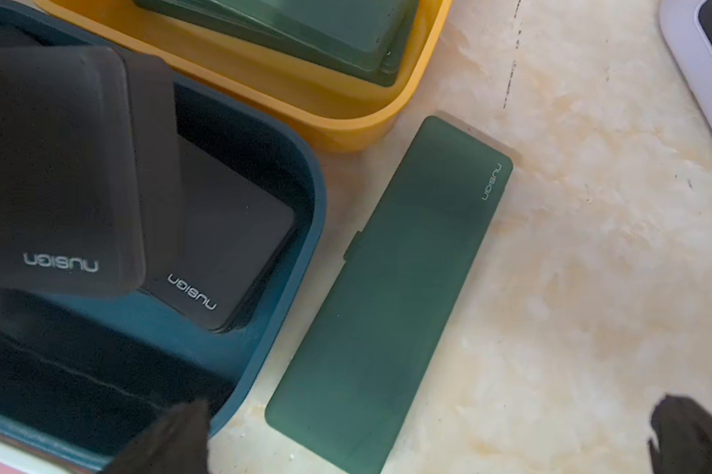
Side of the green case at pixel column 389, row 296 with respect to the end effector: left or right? left
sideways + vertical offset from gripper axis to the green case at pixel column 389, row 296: left: 0.024 m and down: 0.101 m
